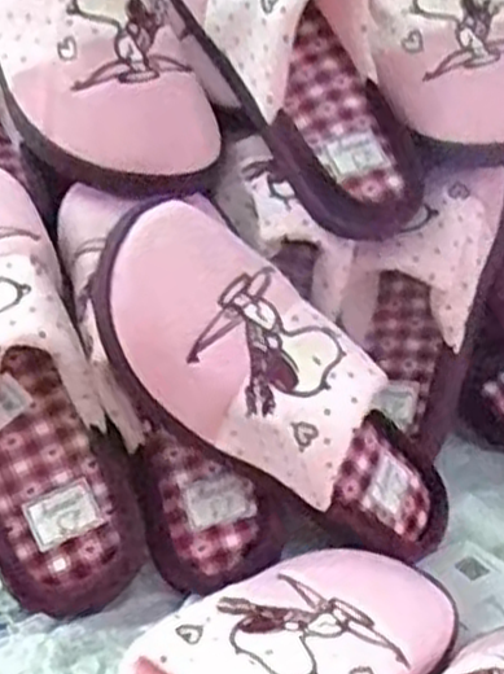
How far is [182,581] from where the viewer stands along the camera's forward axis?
19.53 inches

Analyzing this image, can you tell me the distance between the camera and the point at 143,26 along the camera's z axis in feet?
1.842

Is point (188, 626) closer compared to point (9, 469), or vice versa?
point (188, 626)

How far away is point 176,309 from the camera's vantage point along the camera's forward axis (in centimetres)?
45.1

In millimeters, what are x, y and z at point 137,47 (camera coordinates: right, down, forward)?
(-64, -163, 552)

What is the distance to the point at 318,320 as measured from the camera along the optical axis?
472mm

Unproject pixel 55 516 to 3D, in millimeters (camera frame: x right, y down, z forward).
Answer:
(-100, 91, 489)

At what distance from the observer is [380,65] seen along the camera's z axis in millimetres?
565

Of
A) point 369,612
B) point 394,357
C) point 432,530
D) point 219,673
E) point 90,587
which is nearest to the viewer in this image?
point 219,673

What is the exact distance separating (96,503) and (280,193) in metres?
0.204

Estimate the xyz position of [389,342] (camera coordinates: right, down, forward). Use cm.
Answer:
(8.7, 0.4, 60.3)

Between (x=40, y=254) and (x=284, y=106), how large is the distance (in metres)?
0.162

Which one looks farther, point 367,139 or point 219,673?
point 367,139

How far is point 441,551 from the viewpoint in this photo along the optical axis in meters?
0.535

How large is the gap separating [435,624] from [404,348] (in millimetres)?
201

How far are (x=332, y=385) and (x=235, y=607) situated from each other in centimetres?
11.2

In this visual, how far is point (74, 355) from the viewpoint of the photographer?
1.556 ft

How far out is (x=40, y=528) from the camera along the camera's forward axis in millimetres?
487

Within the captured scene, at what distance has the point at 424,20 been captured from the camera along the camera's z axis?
57.6cm

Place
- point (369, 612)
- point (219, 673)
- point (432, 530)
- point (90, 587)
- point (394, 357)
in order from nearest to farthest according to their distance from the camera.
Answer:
point (219, 673) → point (369, 612) → point (90, 587) → point (432, 530) → point (394, 357)

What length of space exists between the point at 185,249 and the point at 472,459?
0.262m

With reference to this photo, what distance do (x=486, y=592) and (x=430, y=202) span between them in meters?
0.226

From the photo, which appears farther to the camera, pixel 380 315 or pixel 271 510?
pixel 380 315
